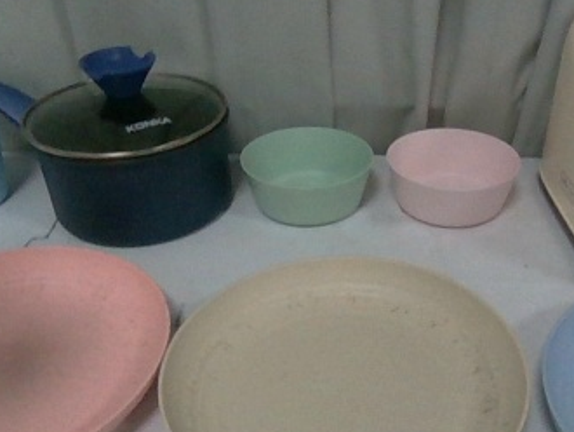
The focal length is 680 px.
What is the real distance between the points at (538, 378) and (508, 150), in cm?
34.0
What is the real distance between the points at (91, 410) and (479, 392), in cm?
24.4
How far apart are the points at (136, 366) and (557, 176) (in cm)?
39.1
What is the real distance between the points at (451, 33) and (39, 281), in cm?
41.0
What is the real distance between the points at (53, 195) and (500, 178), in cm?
40.8
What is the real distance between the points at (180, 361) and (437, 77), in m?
0.373
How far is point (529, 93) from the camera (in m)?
0.644
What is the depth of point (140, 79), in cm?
56.5
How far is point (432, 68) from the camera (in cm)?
62.6
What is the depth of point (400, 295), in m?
0.506
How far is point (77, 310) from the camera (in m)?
0.493
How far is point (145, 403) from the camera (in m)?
0.412
